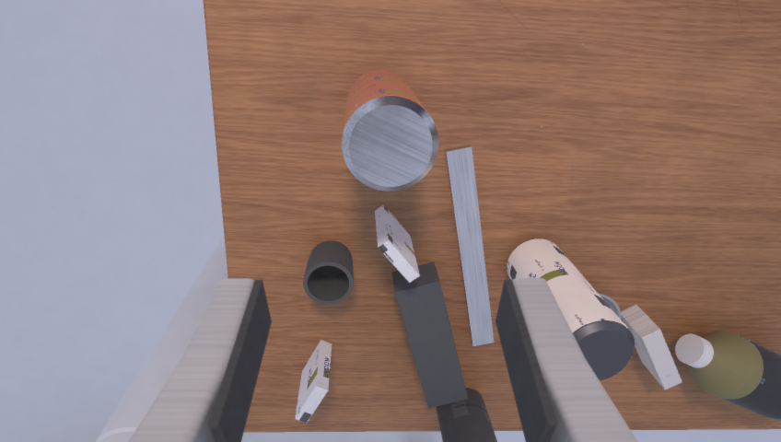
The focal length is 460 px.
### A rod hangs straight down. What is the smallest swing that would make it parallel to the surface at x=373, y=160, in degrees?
90

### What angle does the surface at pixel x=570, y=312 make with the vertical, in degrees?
0

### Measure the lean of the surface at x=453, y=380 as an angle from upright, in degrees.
90

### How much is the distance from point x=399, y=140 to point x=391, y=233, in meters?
0.128

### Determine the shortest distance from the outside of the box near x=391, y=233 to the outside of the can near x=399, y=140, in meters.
0.061

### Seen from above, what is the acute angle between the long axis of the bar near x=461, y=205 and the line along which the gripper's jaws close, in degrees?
79

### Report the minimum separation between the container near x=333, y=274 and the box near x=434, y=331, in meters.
0.037

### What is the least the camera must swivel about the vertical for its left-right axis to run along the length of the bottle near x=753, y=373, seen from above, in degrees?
27

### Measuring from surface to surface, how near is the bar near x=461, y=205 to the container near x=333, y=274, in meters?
0.098

